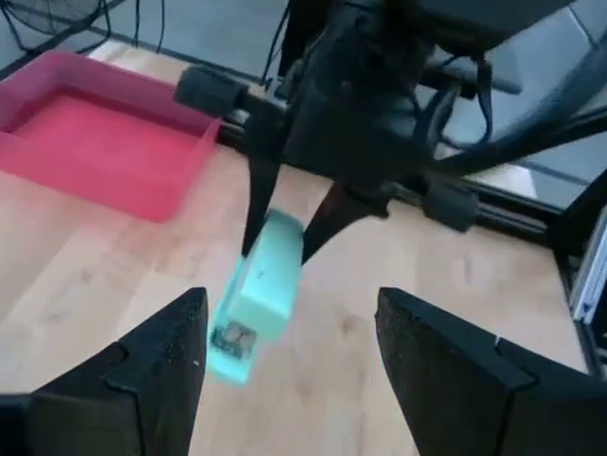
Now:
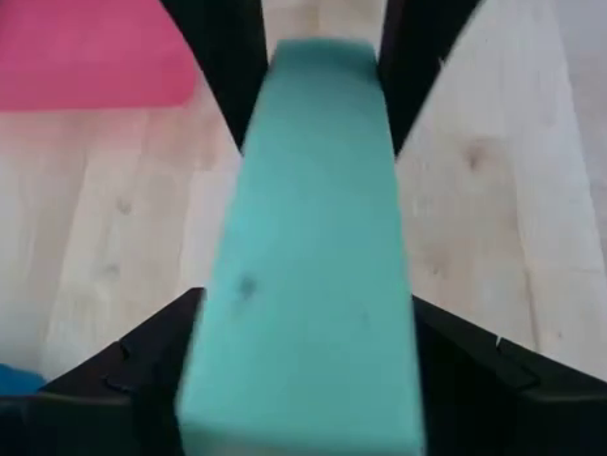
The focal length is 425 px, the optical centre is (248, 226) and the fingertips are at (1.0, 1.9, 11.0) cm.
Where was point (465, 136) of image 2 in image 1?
[343, 311]
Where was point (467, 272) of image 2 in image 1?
[323, 403]
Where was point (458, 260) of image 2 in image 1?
[318, 395]
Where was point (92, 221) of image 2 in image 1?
[54, 278]
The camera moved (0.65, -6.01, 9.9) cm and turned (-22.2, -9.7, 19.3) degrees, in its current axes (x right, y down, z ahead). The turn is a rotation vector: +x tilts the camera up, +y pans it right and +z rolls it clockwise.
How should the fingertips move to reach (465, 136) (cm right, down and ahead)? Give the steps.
Same point in image 1: (343, 311)
Lens distortion: small
With the camera's turn undone = (343, 311) rotated by (22.2, 9.7, -19.3) degrees = (420, 95)
Disparity in x = 420 - 465 = -45 px
Pixels from centre = 420 - 248 = 172 px
Depth = (focal length * move right - pixels from centre * move ahead) / disparity = (425 * 0.65 - 172 * 9.9) / (-45) = (276.25 - 1702.8) / (-45) = -1426.55 / (-45) = 31.7 cm
Right of the camera ~ 16.4 cm
Down from the camera ~ -6.8 cm
Offset = (right, down, depth) - fingertips = (16.4, -6.8, 31.7) - (1.0, 1.9, 11.0) = (15.4, -8.7, 20.7) cm
Is that point where the fingertips would close? no
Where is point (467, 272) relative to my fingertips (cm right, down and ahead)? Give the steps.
Same point in image 1: (323, 403)
Lens distortion: small
With the camera's turn undone = (323, 403) rotated by (22.2, 9.7, -19.3) degrees = (419, 191)
Disparity in y = 191 - 272 = -81 px
Pixels from centre = 191 - 226 = -35 px
Depth = (focal length * move down - pixels from centre * move ahead) / disparity = (425 * (-6.01) - (-35) * 9.9) / (-81) = (-2554.25 - (-346.5)) / (-81) = -2207.75 / (-81) = 27.3 cm
Right of the camera ~ 14.3 cm
Down from the camera ~ 3.0 cm
Offset = (right, down, depth) - fingertips = (14.3, 3.0, 27.3) - (1.0, 1.9, 11.0) = (13.3, 1.1, 16.3) cm
Is that point where the fingertips would close? no
